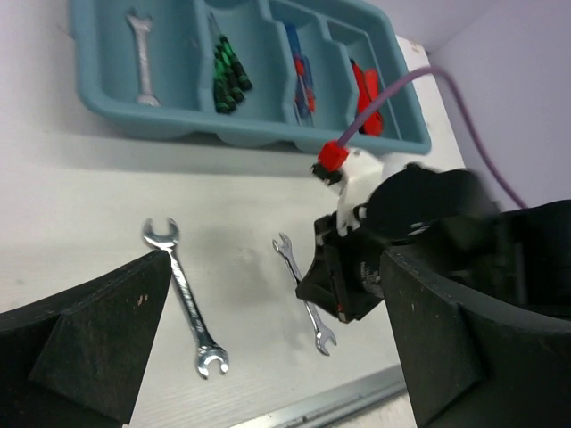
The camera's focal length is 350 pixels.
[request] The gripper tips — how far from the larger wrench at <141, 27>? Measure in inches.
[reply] around 17 in
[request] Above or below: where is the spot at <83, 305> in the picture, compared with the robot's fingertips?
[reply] below
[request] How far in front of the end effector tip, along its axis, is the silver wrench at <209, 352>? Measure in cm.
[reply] around 4 cm
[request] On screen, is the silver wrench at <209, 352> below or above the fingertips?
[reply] below
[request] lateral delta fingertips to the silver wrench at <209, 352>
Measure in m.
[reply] left by 0.08 m
